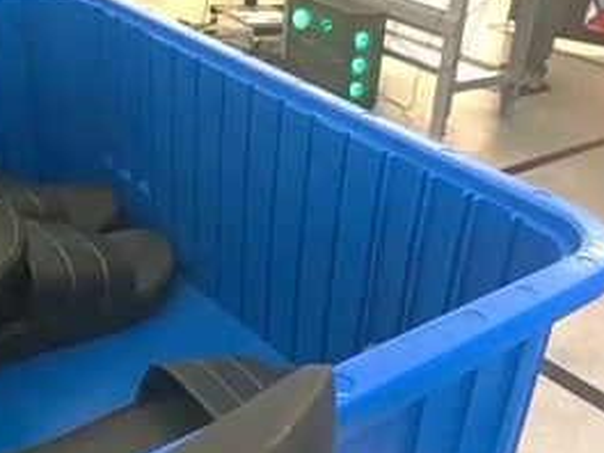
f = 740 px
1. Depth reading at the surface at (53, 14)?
~639 millimeters
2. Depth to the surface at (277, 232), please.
~524 millimeters
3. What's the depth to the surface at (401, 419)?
~271 millimeters
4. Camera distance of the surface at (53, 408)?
~503 millimeters
